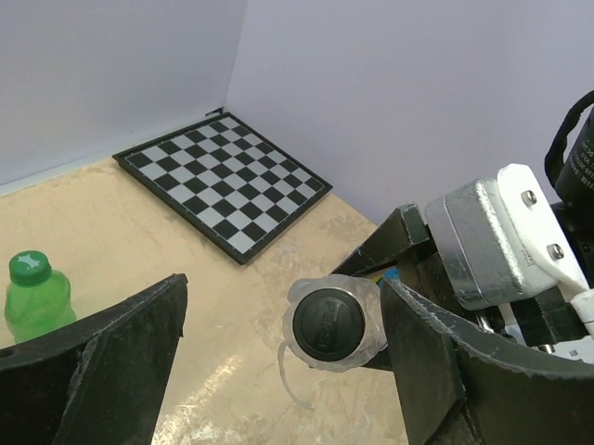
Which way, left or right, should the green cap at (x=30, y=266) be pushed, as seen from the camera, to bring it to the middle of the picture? Right.
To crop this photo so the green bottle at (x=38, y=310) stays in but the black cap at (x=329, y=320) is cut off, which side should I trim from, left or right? Right.
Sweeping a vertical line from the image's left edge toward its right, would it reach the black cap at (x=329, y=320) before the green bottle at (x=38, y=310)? No.
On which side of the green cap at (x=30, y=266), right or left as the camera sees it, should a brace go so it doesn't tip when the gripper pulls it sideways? Right.
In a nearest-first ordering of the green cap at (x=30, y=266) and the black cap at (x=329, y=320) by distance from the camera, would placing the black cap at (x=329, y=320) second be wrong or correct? Wrong.
